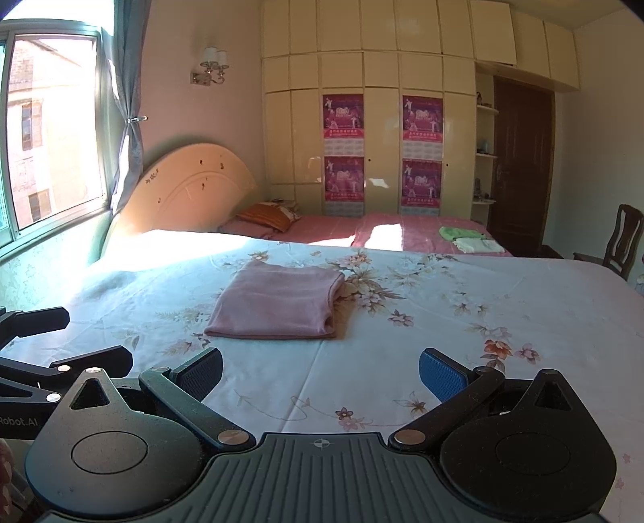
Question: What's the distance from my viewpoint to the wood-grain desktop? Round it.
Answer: Not visible.

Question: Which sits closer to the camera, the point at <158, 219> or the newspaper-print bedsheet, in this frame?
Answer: No newspaper-print bedsheet in this image.

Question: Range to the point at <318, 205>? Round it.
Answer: Roughly 3.0 meters.

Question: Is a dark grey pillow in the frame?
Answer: No.

